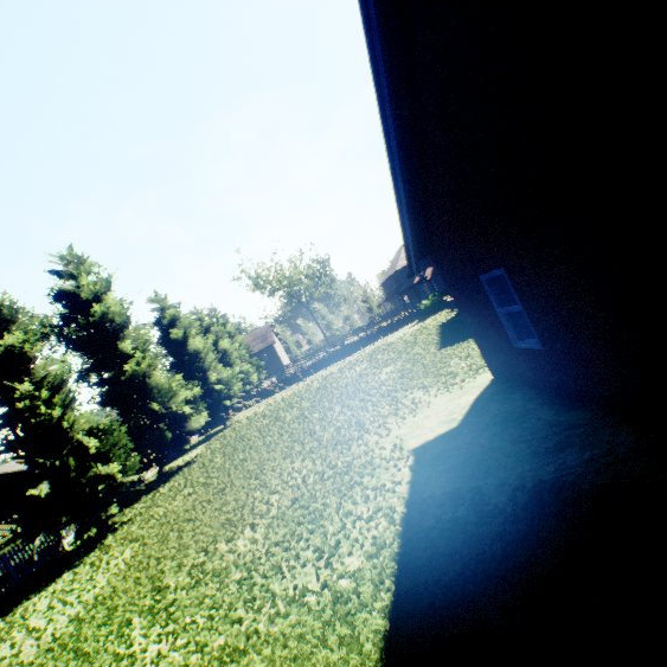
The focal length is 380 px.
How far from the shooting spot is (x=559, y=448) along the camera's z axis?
16.7 feet

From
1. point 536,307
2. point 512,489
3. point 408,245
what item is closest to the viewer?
point 512,489

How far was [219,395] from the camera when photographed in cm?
2994

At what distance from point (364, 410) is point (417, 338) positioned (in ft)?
39.8

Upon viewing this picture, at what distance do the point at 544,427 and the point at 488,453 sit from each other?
37.2 inches

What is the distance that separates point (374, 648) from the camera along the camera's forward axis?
11.0 feet

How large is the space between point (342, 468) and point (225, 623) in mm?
3821

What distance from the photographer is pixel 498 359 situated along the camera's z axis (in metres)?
8.70

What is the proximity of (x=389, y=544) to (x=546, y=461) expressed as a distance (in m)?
2.36

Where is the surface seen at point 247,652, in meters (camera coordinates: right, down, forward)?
(-0.99, 3.67, 4.21)

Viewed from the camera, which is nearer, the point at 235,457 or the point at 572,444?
the point at 572,444

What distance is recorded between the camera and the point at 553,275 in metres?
5.33

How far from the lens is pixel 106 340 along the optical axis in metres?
20.8

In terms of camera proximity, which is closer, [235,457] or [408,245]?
[408,245]

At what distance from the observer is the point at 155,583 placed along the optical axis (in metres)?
7.30

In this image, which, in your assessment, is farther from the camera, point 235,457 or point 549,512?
point 235,457

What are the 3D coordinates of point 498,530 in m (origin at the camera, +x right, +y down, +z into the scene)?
(1.83, 2.19, 4.09)

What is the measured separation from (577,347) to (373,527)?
13.2ft

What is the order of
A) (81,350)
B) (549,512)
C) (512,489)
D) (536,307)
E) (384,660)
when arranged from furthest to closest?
(81,350)
(536,307)
(512,489)
(549,512)
(384,660)

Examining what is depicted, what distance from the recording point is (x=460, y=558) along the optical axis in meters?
4.02

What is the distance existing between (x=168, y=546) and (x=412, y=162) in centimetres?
1020

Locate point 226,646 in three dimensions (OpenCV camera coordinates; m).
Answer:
(-1.28, 3.79, 4.43)

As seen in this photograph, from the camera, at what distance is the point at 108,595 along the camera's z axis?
7880mm
